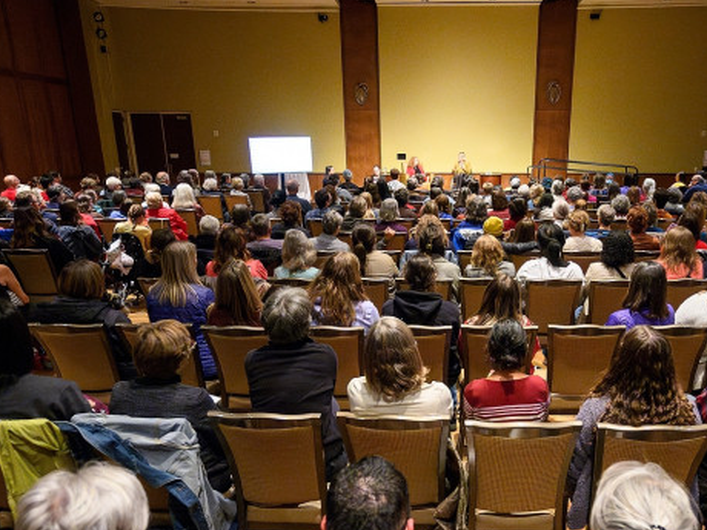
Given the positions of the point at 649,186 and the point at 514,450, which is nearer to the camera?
the point at 514,450

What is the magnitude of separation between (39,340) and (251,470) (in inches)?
80.1

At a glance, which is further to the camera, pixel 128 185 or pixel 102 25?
pixel 102 25

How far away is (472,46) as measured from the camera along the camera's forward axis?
50.5ft

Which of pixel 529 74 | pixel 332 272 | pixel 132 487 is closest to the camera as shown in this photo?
pixel 132 487

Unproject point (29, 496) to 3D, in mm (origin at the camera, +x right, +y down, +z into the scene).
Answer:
(-656, 488, 1309)

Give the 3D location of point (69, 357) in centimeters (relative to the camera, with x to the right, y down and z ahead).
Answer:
(-164, 58, 383)

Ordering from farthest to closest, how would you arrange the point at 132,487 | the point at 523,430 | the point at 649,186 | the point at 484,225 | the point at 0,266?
the point at 649,186
the point at 484,225
the point at 0,266
the point at 523,430
the point at 132,487

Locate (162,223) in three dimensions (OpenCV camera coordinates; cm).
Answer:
(-200, -38, 709)

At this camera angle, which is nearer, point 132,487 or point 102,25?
point 132,487

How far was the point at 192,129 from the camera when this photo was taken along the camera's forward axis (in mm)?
16724

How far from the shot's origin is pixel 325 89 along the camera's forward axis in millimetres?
16108

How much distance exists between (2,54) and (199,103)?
435cm

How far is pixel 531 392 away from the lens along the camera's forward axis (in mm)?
2595

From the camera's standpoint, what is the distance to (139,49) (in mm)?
16367

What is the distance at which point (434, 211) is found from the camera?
22.6 feet

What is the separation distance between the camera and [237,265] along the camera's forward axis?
3.97m

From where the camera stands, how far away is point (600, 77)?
15.1 metres

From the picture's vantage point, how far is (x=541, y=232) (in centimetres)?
512

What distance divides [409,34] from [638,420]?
14759mm

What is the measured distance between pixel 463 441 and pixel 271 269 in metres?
3.36

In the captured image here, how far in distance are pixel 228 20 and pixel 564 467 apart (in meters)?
15.7

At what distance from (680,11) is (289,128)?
977cm
